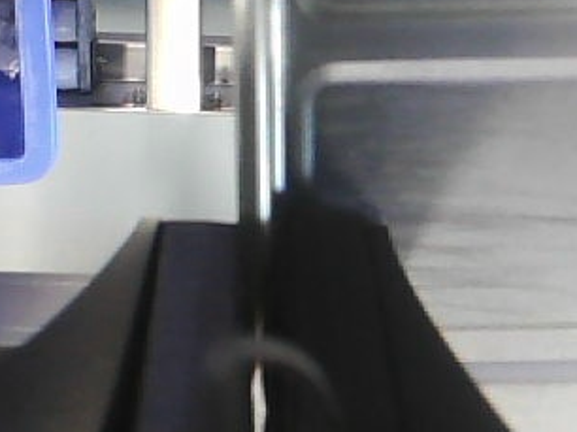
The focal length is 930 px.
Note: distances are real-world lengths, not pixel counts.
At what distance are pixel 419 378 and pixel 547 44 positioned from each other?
0.168 ft

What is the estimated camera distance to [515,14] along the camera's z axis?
0.373ft

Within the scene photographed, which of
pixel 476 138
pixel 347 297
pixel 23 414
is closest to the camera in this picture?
pixel 23 414

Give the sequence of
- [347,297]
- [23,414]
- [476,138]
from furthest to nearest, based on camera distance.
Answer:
1. [476,138]
2. [347,297]
3. [23,414]

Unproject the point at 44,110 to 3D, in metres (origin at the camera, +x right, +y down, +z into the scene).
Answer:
(-0.151, -0.065, 0.569)

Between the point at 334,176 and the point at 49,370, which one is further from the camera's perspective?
the point at 334,176

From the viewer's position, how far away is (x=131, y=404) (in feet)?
0.263

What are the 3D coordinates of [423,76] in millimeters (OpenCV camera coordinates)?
(17, -17, 115)

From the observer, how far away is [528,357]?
5.73 inches

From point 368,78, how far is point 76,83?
1.916 feet

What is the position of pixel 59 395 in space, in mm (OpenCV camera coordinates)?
(-18, 14, 76)

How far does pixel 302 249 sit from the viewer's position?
10.6 centimetres

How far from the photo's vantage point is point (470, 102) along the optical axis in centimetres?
11.9

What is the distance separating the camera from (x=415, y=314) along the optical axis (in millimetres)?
97

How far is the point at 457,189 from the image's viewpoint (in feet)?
0.413

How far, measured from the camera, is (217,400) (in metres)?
0.083

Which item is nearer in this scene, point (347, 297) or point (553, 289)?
point (347, 297)

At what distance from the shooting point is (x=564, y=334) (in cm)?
14.4

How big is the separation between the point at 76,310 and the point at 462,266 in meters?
0.062

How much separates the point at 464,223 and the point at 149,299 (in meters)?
0.051

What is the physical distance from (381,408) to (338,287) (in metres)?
0.020

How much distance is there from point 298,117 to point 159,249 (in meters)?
0.024

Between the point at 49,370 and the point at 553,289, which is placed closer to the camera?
the point at 49,370
